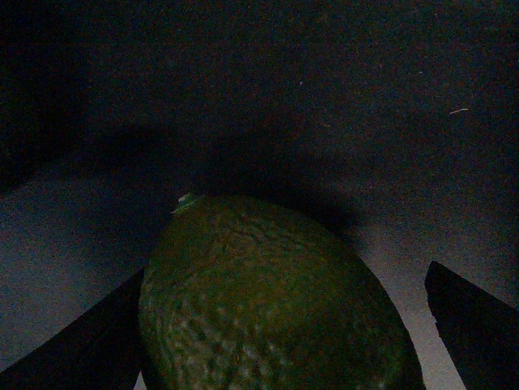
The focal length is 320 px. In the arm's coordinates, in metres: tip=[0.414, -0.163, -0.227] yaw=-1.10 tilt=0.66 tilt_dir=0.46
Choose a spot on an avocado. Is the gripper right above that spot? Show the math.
Avocado: pixel (268, 326)
Where the gripper would land: (285, 271)
Offset right in the picture ~ -0.006 m
Offset up in the picture ~ -0.008 m
Picture right, in the arm's axes = (cos(yaw), sin(yaw)) = (cos(-1.10), sin(-1.10)) = (0.454, -0.891)
Picture up, in the arm's axes = (-sin(yaw), cos(yaw)) = (0.891, 0.454)
Move = offset right * picture right + offset up * picture up = -0.006 * (0.454, -0.891) + (-0.008) * (0.891, 0.454) = (-0.010, 0.002) m
Goal = tip + move = (0.414, -0.163) + (-0.010, 0.002) = (0.404, -0.161) m
Length of the move = sqrt((-0.010)**2 + 0.002**2) = 0.010 m
Lined up (within 0.02 m)? 0.010 < 0.02, so yes
